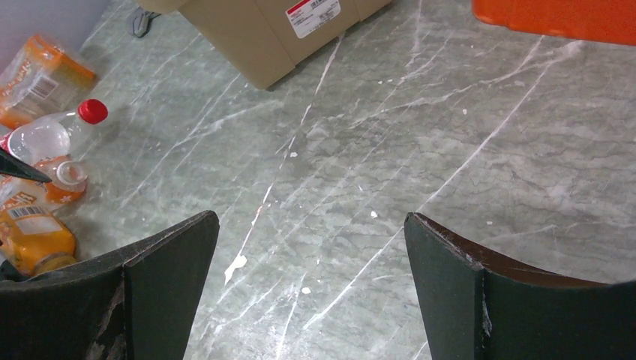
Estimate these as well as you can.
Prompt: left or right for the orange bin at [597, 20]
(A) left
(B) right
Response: (B) right

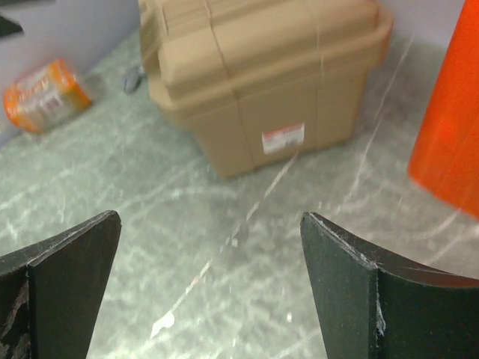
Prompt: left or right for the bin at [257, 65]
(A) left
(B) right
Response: (B) right

